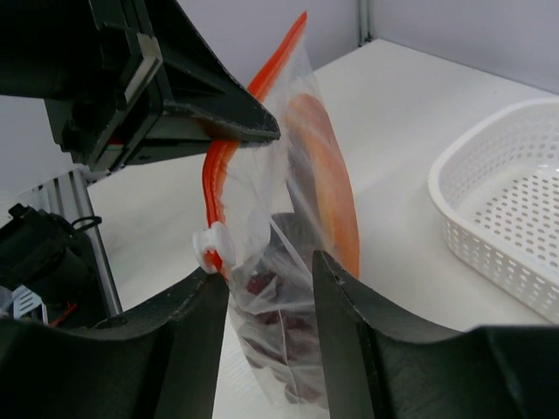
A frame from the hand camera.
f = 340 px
viewer distance to the spot at <80, 309> (centimetres)	43
white slider (x, y)	<212, 244>
